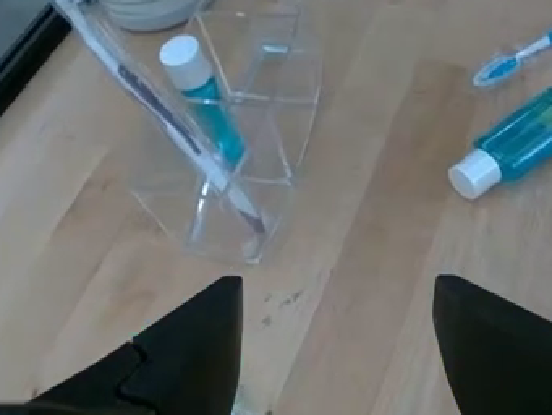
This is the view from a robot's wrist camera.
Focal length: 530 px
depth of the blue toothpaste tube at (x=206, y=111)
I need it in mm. 305
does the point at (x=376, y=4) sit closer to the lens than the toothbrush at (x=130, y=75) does No
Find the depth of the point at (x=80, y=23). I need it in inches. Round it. 10
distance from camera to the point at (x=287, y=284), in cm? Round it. 30
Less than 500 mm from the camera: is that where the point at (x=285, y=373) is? Yes
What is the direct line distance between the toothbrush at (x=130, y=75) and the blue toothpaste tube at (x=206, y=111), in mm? 51
